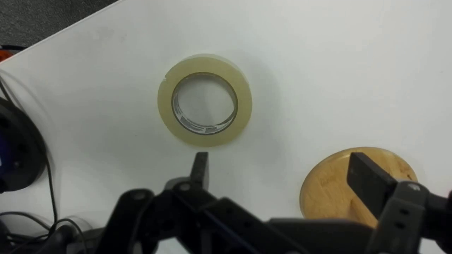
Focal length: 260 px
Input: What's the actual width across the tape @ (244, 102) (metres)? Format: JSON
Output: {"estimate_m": 0.116}
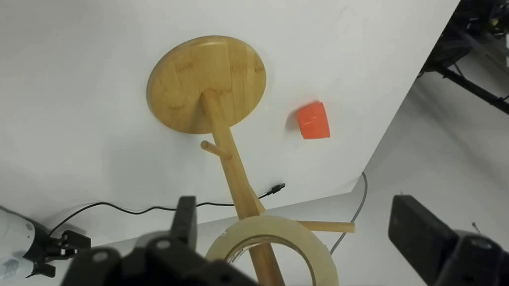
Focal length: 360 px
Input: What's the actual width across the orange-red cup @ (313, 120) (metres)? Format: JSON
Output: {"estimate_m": 0.046}
